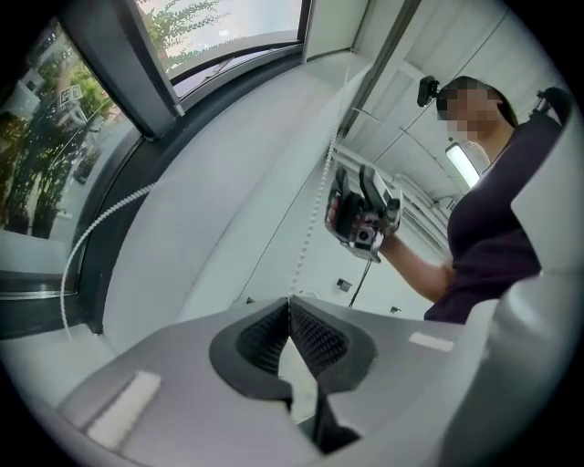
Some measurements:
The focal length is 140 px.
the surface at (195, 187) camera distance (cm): 25
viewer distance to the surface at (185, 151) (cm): 26
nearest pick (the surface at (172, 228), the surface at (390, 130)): surface at (172, 228)
